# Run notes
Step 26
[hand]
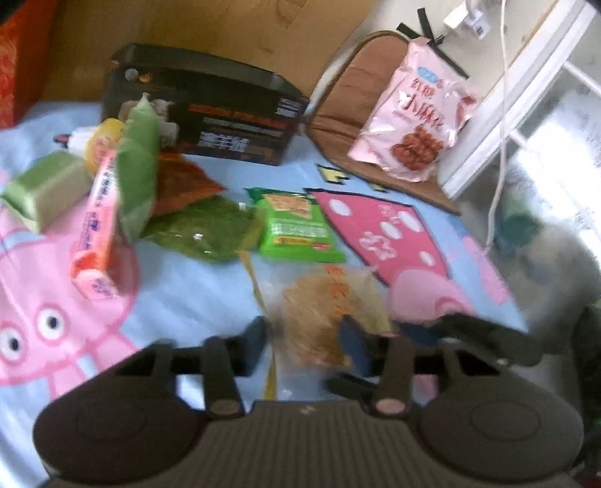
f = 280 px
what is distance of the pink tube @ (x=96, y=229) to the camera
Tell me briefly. 4.7 in.
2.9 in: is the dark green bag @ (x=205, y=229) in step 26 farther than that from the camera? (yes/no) Yes
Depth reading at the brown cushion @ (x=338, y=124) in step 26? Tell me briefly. About 17.1 in from the camera.
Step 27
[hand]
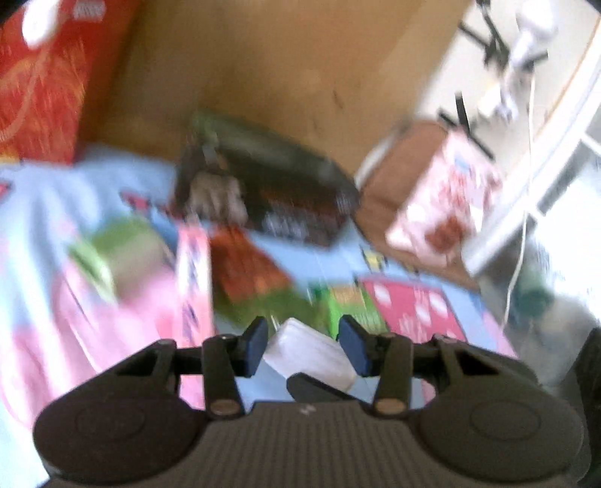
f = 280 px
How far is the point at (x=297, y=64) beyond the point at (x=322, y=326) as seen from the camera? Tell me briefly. I'd say 2.8 in.
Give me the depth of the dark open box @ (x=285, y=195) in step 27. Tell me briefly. It's 10.5 in away.
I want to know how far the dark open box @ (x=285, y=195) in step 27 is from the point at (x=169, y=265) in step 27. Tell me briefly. Roughly 5.1 in.
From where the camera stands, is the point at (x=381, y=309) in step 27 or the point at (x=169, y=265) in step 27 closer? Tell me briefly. The closer one is the point at (x=169, y=265) in step 27.
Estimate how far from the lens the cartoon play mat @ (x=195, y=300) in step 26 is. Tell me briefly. About 5.9 in.
